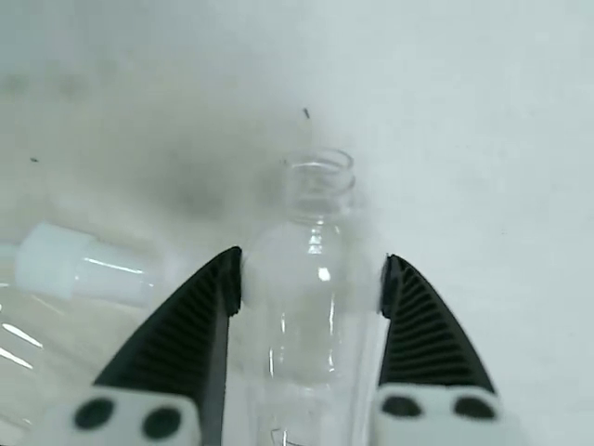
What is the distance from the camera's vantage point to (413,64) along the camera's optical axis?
0.11m

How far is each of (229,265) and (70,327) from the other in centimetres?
8.7

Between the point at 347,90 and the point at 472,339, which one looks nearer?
the point at 347,90

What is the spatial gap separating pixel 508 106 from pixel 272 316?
9.9 centimetres

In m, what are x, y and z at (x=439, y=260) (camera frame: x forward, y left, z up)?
(0.140, -0.045, -0.012)

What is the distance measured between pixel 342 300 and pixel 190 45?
92mm

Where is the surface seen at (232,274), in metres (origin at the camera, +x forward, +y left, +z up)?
(0.125, 0.022, -0.015)

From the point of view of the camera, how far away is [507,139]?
0.398 feet

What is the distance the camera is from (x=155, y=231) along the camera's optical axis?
0.14 m

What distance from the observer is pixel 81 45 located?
0.391 ft

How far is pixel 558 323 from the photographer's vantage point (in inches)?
5.83

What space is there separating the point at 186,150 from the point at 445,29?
82 millimetres

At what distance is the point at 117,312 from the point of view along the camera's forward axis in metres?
0.16

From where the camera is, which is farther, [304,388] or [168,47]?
[304,388]

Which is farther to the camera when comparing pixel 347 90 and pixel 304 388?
pixel 304 388

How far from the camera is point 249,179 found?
5.24 inches

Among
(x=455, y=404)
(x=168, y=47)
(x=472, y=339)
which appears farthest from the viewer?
(x=472, y=339)

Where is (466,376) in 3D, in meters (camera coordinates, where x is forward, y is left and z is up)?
(0.086, -0.033, -0.031)

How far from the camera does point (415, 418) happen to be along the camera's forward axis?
7.4 cm

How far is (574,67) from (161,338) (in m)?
0.12

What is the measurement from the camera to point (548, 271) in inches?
5.48

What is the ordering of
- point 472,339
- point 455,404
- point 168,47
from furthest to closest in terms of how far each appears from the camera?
point 472,339 → point 168,47 → point 455,404

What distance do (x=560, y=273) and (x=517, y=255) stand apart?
1.6 cm
